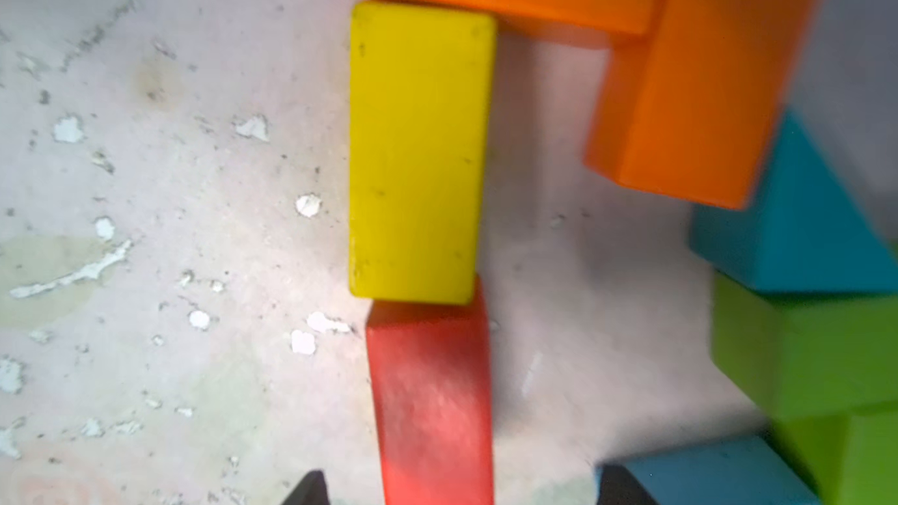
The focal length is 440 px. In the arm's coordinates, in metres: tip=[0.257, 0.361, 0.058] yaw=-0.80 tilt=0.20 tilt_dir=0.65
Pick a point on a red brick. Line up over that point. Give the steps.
Red brick: pixel (432, 414)
Going straight down, the gripper lands at: (452, 430)
Offset right in the image ≈ -0.005 m
Offset up in the image ≈ 0.005 m
Image right, in the arm's axes = (cos(yaw), sin(yaw)) = (cos(-0.80), sin(-0.80)) = (0.697, -0.717)
Image up, in the arm's axes = (-sin(yaw), cos(yaw)) = (0.717, 0.697)
Move = offset right × image right + offset up × image up = -0.005 × (0.697, -0.717) + 0.005 × (0.717, 0.697) = (0.000, 0.007) m
Target = tip + move = (0.257, 0.361) + (0.000, 0.007) = (0.257, 0.368) m
Length of the move = √(0.000² + 0.007²) = 0.007 m
Lined up to begin with (within 0.02 m)? 0.007 < 0.02, so yes
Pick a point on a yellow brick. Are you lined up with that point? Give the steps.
Yellow brick: pixel (420, 150)
Going straight down, the gripper lands at: (452, 430)
Offset right in the image ≈ -0.008 m
Offset up in the image ≈ 0.065 m
Image right, in the arm's axes = (cos(yaw), sin(yaw)) = (cos(-0.80), sin(-0.80)) = (0.697, -0.717)
Image up, in the arm's axes = (-sin(yaw), cos(yaw)) = (0.717, 0.697)
Move = offset right × image right + offset up × image up = -0.008 × (0.697, -0.717) + 0.065 × (0.717, 0.697) = (0.041, 0.051) m
Target = tip + move = (0.257, 0.361) + (0.041, 0.051) = (0.298, 0.412) m
Length of the move = √(0.041² + 0.051²) = 0.065 m
Lined up (within 0.02 m)? 0.065 ≥ 0.02, so no
